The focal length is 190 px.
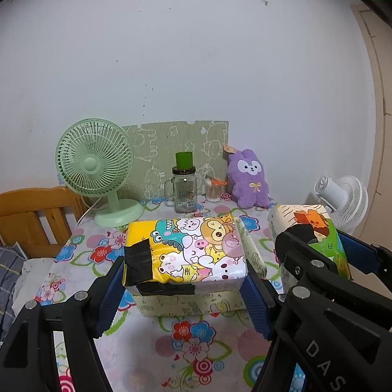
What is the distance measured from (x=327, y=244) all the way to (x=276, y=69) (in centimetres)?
77.1

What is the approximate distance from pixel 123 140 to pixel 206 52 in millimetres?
454

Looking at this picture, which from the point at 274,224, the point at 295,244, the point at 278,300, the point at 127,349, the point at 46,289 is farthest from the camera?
the point at 46,289

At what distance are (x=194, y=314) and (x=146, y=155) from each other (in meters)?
0.546

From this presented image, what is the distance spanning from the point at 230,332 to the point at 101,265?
1.021 feet

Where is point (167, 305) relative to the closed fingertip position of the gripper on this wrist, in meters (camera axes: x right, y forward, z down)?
(-0.030, 0.109, 0.115)

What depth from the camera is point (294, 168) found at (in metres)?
0.762

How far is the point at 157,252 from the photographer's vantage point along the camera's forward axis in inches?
4.14

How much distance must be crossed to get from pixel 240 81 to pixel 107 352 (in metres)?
0.841

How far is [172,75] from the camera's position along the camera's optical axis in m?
0.546

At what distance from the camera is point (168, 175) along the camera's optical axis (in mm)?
687

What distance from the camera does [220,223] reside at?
0.389 feet

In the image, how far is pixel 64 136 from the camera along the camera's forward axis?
0.361 m

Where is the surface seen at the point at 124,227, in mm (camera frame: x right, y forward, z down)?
(-214, 519, 92)

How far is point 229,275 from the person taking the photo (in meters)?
0.094

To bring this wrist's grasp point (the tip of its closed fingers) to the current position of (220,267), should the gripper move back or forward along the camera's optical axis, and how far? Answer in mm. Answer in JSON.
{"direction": "back", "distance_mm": 29}

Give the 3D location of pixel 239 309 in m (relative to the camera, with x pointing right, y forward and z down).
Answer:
(0.078, 0.268, 0.192)

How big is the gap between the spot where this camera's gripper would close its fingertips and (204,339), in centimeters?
19.6

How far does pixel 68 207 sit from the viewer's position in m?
0.640

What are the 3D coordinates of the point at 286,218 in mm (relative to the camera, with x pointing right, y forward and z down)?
(65, 121, 15)

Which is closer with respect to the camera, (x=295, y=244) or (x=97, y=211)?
(x=295, y=244)

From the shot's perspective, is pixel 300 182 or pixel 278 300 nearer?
pixel 278 300

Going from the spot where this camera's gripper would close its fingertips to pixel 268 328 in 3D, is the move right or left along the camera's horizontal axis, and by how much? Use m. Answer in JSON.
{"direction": "right", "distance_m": 0.042}

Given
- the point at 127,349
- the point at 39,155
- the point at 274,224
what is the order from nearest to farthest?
the point at 274,224, the point at 127,349, the point at 39,155

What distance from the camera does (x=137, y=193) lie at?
690 millimetres

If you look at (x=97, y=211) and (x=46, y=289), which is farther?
(x=97, y=211)

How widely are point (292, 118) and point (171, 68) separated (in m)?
0.523
